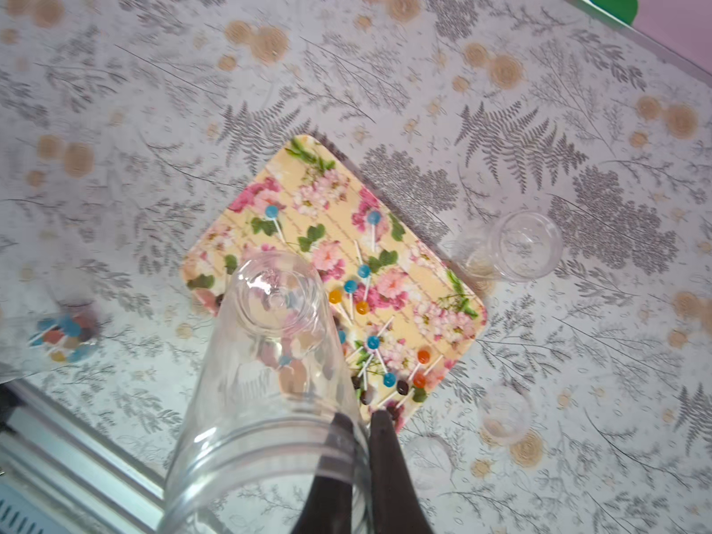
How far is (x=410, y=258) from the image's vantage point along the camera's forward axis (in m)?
0.350

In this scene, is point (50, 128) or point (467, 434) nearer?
point (467, 434)

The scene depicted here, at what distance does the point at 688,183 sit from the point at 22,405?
32.39 inches

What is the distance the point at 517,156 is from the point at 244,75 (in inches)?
13.66

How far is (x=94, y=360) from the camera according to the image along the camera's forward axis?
0.354 meters

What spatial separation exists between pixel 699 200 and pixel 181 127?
24.84 inches

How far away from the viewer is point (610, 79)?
361 millimetres

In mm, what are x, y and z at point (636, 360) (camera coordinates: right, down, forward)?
(324, 100, 344)

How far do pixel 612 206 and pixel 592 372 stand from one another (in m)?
0.185

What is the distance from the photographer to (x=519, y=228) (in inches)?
9.26

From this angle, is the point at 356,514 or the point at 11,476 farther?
the point at 11,476

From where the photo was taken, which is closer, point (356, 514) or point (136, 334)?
point (356, 514)

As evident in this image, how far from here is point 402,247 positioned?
1.151ft

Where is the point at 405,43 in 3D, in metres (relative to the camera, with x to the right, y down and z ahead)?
(0.061, -0.260, 0.367)

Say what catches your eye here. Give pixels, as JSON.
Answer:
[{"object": "empty jar", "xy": [260, 370]}]

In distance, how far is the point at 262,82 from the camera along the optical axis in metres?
0.367

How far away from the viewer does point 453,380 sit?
34.5 centimetres

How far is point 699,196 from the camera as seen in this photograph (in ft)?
1.152
